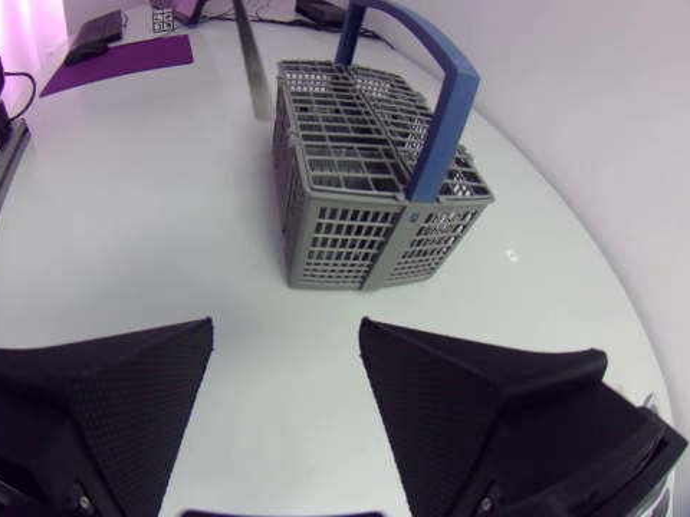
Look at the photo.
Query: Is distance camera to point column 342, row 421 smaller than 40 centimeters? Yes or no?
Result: yes
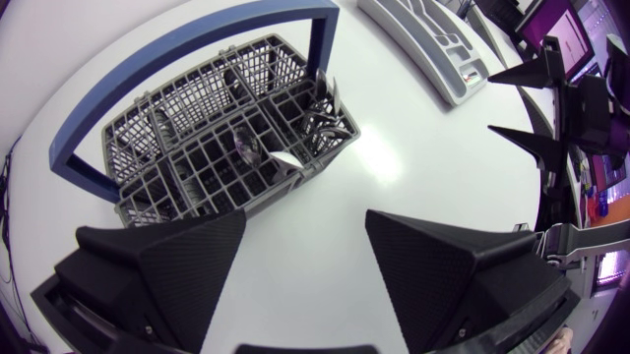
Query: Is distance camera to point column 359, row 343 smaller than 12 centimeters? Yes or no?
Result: no
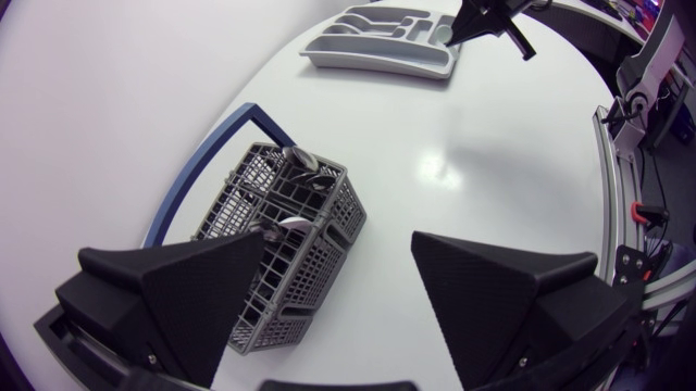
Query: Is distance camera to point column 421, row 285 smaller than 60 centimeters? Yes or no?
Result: yes
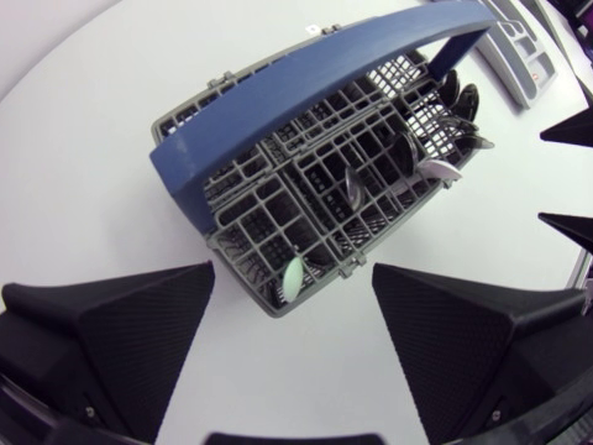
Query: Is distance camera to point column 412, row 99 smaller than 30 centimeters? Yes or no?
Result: yes
